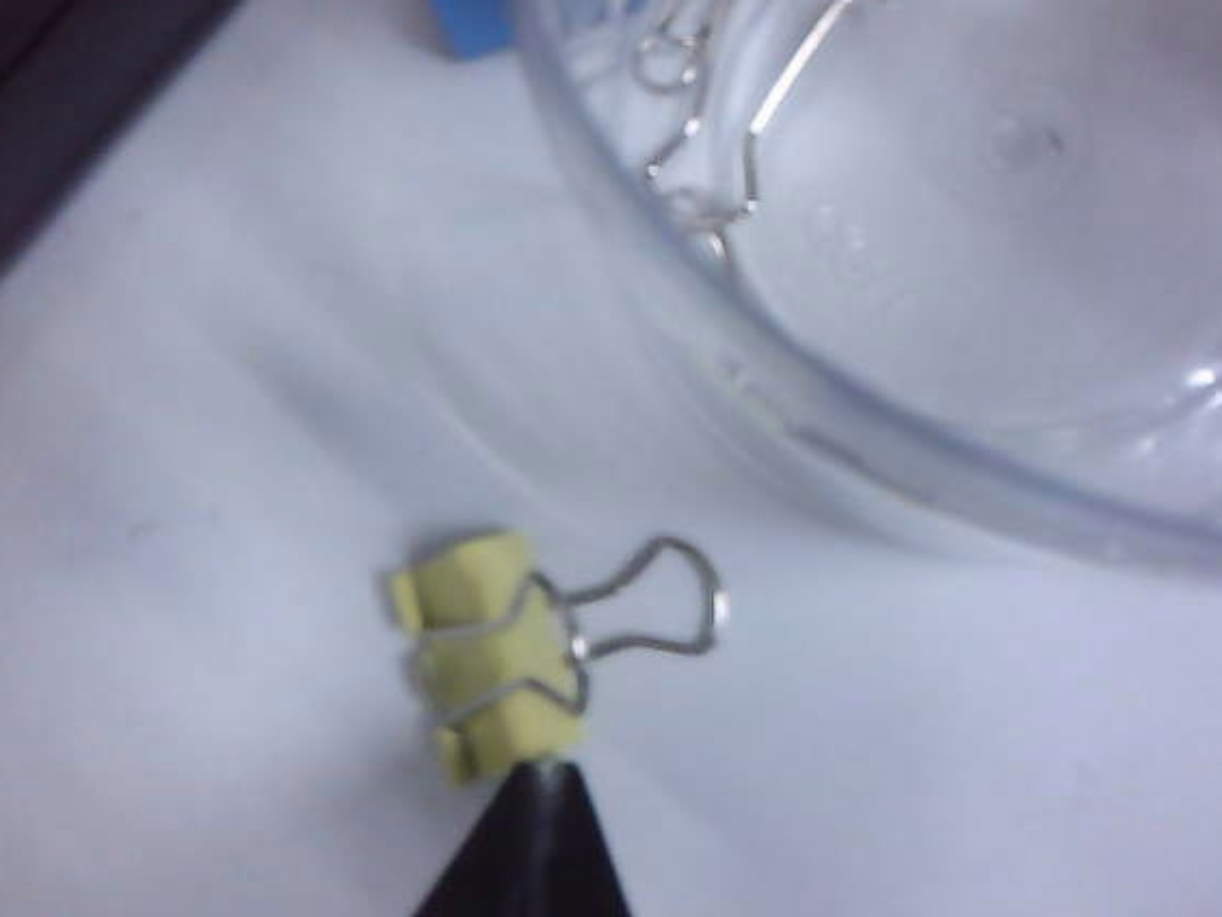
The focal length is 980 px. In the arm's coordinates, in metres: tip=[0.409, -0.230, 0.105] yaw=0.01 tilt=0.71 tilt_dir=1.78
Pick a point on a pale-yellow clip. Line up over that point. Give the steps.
Pale-yellow clip: pixel (494, 649)
Spot straight below the gripper: (599, 754)
Error right in the image ~ -0.013 m
Error up in the image ~ 0.012 m
Image right, in the arm's axes = (cos(yaw), sin(yaw)) = (cos(0.01), sin(0.01)) = (1.000, 0.010)
Image up, in the arm's axes = (-sin(yaw), cos(yaw)) = (-0.010, 1.000)
Move = error right * image right + error up * image up = -0.013 * (1.000, 0.010) + 0.012 * (-0.010, 1.000) = (-0.013, 0.012) m
New position = tip + move = (0.409, -0.230) + (-0.013, 0.012) = (0.396, -0.218) m
Distance to move = sqrt((-0.013)**2 + 0.012**2) = 0.018 m
Lined up already (within 0.02 m)? 0.018 < 0.02, so yes
